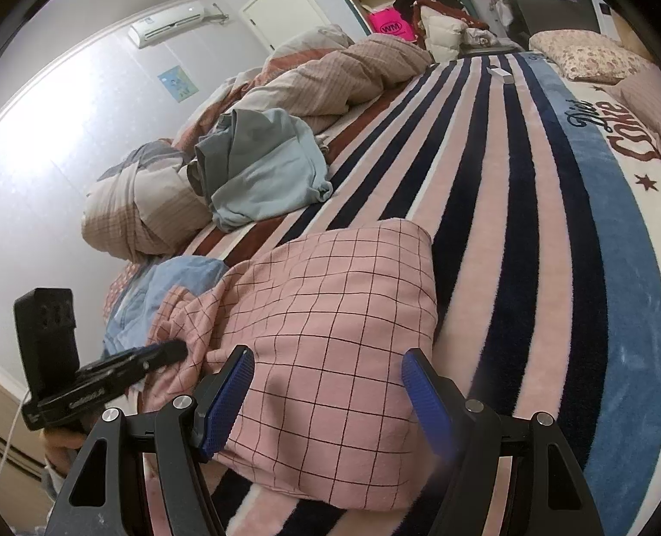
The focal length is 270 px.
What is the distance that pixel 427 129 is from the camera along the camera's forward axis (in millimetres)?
402

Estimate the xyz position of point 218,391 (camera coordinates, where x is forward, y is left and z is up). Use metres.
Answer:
(0.079, 0.039, -0.042)

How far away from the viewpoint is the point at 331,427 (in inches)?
4.28

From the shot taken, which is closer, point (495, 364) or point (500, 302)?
point (495, 364)

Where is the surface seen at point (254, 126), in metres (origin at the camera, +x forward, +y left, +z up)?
(0.462, 0.150, 0.285)

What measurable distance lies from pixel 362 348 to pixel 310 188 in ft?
0.976

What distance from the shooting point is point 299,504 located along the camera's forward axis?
12.2 centimetres

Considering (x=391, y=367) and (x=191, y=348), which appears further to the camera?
(x=191, y=348)

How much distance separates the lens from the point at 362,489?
90 mm

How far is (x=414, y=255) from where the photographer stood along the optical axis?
17.9 cm

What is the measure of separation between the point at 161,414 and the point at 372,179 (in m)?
0.366

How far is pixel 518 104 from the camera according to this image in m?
0.324

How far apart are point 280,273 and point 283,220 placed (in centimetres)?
20.8

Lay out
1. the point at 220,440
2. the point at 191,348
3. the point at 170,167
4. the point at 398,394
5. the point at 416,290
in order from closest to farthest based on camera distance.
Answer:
the point at 220,440
the point at 398,394
the point at 416,290
the point at 191,348
the point at 170,167

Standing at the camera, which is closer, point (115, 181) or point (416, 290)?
point (416, 290)

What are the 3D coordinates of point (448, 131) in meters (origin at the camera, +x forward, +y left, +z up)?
(0.363, -0.193, 0.225)

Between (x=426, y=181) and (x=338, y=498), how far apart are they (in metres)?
0.317

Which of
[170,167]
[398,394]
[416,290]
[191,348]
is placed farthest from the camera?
[170,167]

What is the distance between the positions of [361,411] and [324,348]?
0.038 metres

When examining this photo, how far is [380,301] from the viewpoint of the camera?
14.5cm

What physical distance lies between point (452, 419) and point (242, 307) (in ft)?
0.614

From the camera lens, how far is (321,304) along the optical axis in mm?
157

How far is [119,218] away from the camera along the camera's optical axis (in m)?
0.491
